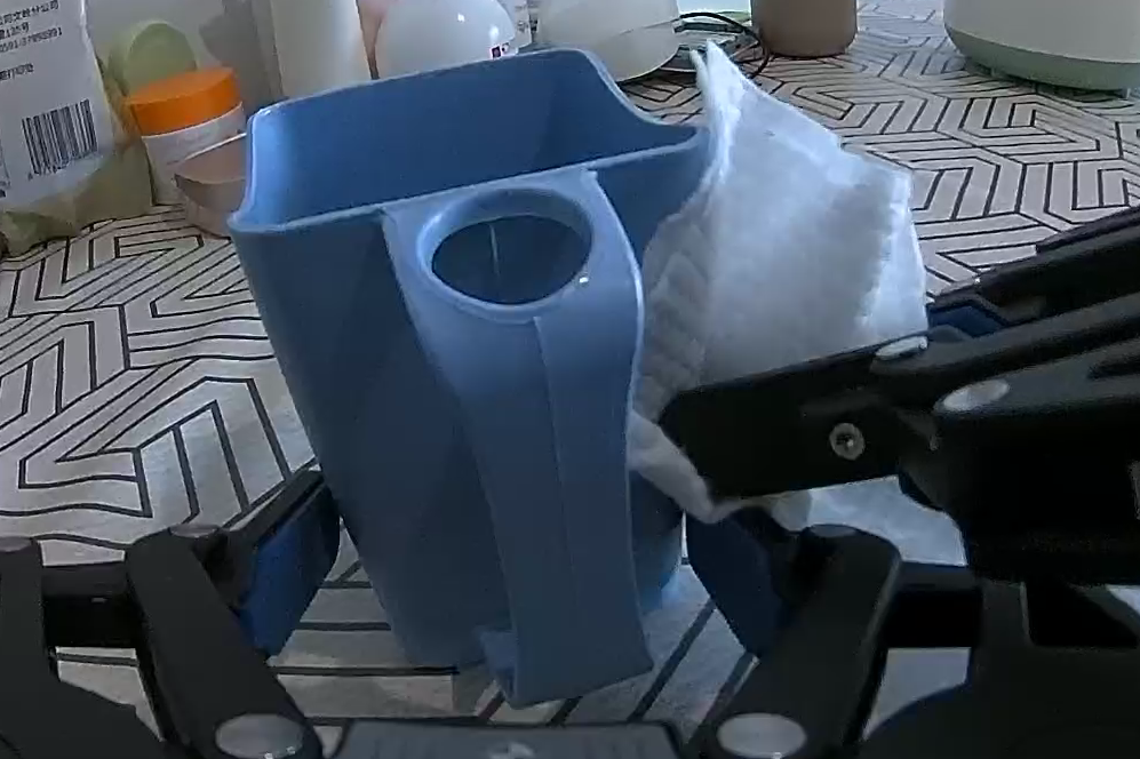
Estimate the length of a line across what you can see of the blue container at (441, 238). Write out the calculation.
Physical size ≈ 10.7 cm
Edges: (434, 664), (477, 64)
Size in the image = √((477 - 434)² + (664 - 64)²) = 602 px
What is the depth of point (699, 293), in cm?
11.0
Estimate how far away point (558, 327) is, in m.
0.09
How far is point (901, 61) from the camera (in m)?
0.45
